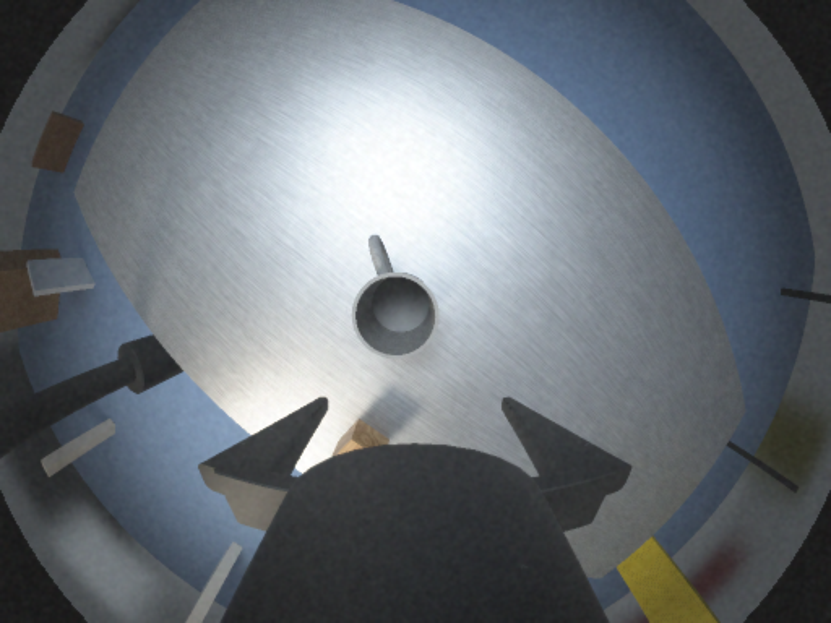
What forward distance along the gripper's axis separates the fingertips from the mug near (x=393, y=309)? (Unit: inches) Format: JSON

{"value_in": 7.0}

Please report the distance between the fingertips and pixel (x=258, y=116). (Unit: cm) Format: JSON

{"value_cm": 38.3}

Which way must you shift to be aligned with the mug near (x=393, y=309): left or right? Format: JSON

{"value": "left"}

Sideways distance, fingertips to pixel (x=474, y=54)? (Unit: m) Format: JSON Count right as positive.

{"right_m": 0.077}

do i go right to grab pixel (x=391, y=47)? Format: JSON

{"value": false}

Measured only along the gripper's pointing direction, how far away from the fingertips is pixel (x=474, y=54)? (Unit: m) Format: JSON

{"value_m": 0.186}

